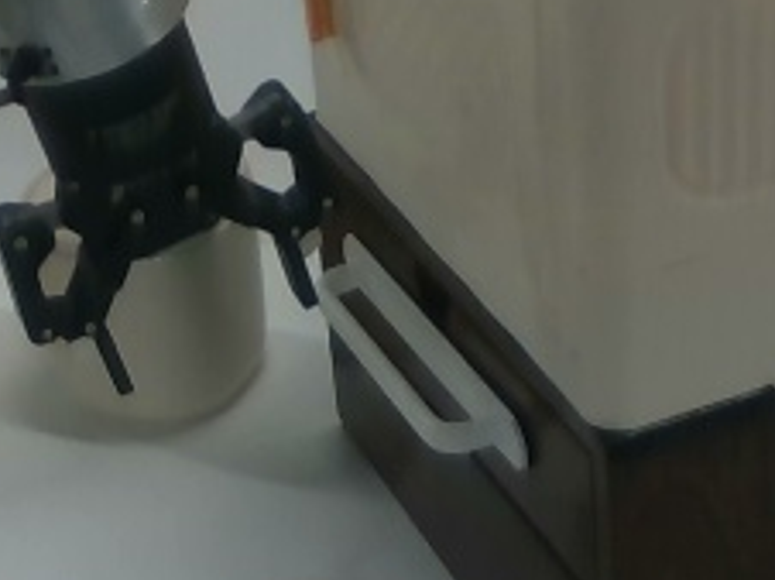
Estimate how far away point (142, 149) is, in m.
0.836
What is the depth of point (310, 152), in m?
0.892
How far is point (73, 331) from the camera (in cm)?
90.6
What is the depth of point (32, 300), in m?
0.885
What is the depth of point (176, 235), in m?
0.893
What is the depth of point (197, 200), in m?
0.878
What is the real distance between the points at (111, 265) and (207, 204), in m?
0.048
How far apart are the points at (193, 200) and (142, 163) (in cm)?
4.5
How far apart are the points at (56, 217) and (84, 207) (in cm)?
1.4
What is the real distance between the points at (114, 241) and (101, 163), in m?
0.049
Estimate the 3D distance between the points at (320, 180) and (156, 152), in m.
0.094
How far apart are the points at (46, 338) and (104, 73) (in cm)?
12.6
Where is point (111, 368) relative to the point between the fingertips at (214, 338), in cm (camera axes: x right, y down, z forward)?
-4.5, 1.4, -2.3
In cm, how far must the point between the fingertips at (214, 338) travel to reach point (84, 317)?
7.1
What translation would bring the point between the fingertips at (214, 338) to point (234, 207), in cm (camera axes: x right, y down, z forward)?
0.9, -5.5, -5.3
